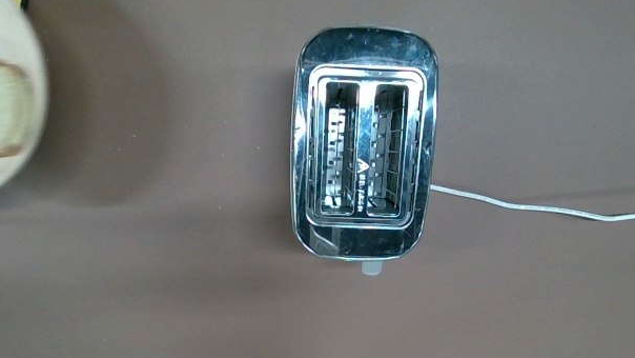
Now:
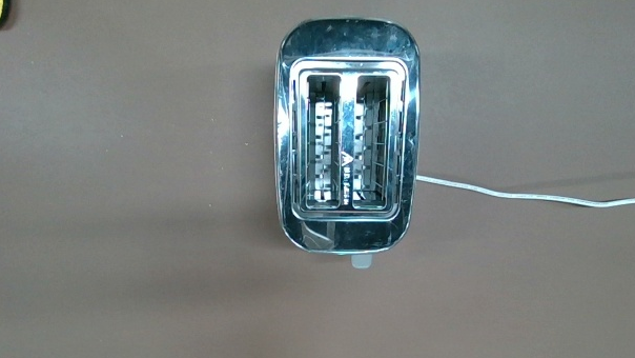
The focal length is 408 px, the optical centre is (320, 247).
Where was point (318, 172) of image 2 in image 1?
[330, 177]
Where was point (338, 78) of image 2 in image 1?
[356, 86]
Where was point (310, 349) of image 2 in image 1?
[315, 353]
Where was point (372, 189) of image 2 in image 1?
[383, 196]
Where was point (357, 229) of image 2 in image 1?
[371, 236]
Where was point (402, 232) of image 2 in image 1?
[414, 240]
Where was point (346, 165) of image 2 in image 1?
[362, 172]
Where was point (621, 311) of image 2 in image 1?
[625, 324]
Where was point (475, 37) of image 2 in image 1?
[489, 49]
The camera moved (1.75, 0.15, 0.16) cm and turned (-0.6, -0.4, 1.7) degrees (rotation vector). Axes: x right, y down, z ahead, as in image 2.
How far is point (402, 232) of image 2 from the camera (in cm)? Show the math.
Match in image 1: (414, 240)
Lens distortion: small
Corrected for the turn = (414, 240) rotated by (0.6, 0.4, -1.7) degrees = (417, 233)
Disparity in x = 417 − 402 = 15 px
Pixels from centre = 417 − 320 = 97 px
Depth = (focal length × move right − pixels from centre × move ahead) ÷ disparity = (408 × 1.75 − 97 × 0.16) ÷ 15 = (714 − 15.52) ÷ 15 = 698.48 ÷ 15 = 46.6 cm
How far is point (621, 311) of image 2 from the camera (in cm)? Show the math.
Match in image 1: (625, 324)
Lens distortion: small
Corrected for the turn = (625, 324) rotated by (0.6, 0.4, -1.7) degrees = (631, 311)
Disparity in x = 631 − 621 = 10 px
Pixels from centre = 631 − 320 = 311 px
Depth = (focal length × move right − pixels from centre × move ahead) ÷ disparity = (408 × 1.75 − 311 × 0.16) ÷ 10 = (714 − 49.76) ÷ 10 = 664.24 ÷ 10 = 66.4 cm
